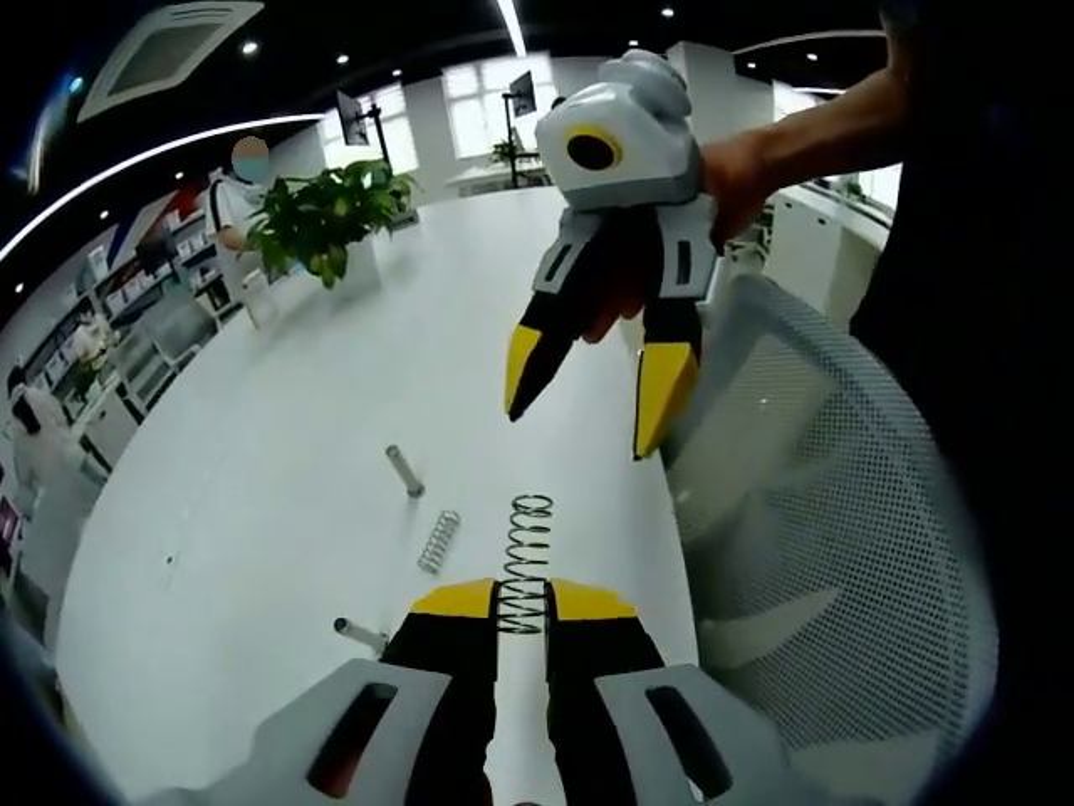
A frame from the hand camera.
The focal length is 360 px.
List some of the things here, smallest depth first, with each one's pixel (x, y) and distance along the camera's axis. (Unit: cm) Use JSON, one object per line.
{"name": "metal rod", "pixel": [378, 642], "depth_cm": 19.7}
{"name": "silver metal spring", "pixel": [432, 558], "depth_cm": 25.6}
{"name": "metal rod", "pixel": [413, 484], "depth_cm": 29.9}
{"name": "green potted plant", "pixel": [311, 222], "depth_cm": 51.5}
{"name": "green potted plant", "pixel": [502, 153], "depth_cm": 310.3}

